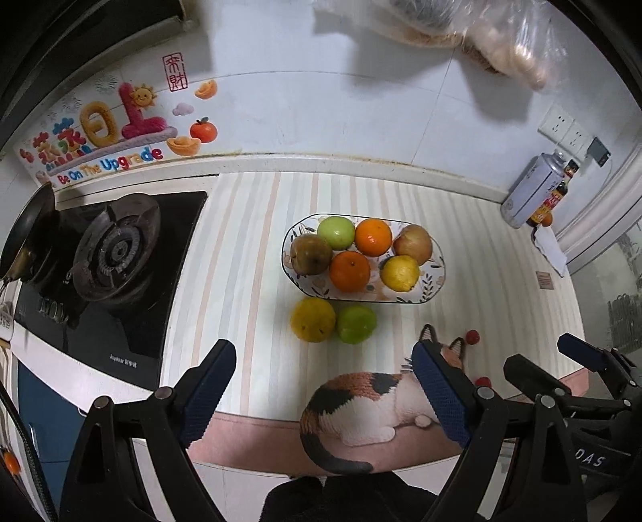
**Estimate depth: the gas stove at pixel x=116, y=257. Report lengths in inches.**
14.5 inches or so.

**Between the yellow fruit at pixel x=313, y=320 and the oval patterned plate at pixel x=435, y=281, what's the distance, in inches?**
About 8.8 inches.

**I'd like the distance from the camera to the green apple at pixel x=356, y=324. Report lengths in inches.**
12.6 inches, roughly.

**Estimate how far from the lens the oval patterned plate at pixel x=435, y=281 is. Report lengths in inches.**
Maybe 15.3 inches.

